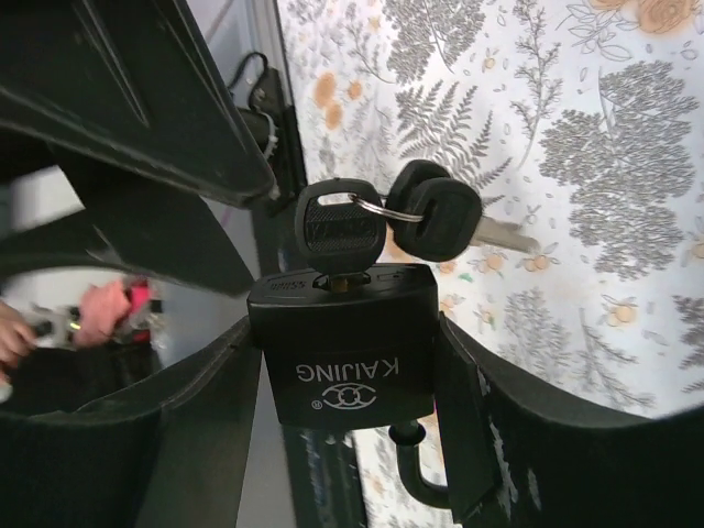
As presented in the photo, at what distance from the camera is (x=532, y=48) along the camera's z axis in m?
0.312

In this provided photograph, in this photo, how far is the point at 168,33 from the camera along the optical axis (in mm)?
125

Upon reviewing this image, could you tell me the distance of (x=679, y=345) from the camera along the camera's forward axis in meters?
0.239

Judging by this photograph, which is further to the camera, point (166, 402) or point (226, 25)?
point (226, 25)

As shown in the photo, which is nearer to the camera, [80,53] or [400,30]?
[80,53]

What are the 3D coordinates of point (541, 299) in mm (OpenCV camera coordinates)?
(131, 21, 299)

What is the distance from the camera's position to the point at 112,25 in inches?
4.72

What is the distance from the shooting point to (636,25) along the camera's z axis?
0.864 ft

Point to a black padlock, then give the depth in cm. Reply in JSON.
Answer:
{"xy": [347, 352], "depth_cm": 12.6}

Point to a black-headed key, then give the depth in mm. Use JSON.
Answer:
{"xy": [336, 226], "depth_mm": 124}

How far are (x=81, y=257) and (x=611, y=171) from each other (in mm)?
301

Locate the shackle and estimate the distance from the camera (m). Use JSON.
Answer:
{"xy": [413, 479], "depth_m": 0.161}

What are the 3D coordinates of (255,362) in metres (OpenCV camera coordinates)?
(-0.028, 0.027, 0.127)

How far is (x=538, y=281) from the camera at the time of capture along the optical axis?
30.1 centimetres

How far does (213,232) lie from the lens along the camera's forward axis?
214 millimetres

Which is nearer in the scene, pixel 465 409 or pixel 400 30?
pixel 465 409

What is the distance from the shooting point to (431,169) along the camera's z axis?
126 mm

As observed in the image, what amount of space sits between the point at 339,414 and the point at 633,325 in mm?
212

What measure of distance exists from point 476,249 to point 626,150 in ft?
0.390

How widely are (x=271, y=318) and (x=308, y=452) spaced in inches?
16.11
